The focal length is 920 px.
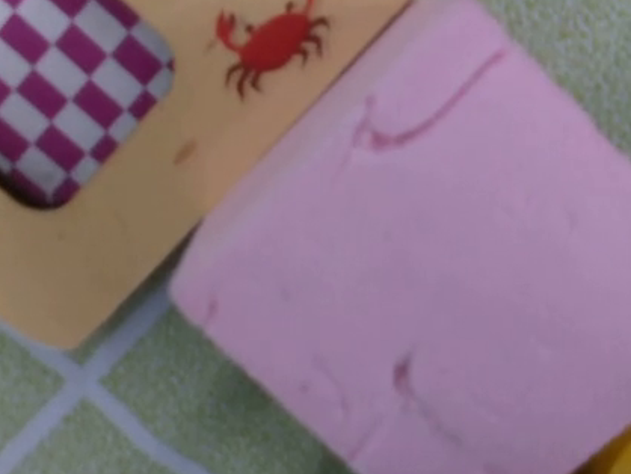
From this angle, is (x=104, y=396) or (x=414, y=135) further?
(x=104, y=396)

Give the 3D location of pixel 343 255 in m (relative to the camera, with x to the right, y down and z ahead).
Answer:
(0.002, 0.002, 0.081)

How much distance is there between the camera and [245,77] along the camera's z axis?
105 mm

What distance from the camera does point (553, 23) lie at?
11.3cm

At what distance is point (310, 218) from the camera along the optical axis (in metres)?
0.081

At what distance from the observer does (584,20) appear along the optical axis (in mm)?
113

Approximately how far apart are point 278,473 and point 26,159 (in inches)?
2.32

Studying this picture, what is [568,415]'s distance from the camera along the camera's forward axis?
3.33 inches

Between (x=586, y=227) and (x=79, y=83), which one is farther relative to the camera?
(x=79, y=83)

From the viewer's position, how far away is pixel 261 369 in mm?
84

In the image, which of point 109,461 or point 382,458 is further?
point 109,461

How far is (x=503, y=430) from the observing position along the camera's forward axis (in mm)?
85

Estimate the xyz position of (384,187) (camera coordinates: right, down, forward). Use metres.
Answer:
(0.006, -0.004, 0.080)

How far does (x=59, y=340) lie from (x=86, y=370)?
1.8 centimetres

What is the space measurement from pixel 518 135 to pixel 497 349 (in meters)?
0.019

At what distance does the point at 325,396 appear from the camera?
8.4cm

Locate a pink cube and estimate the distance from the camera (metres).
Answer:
(453,287), 0.082 metres
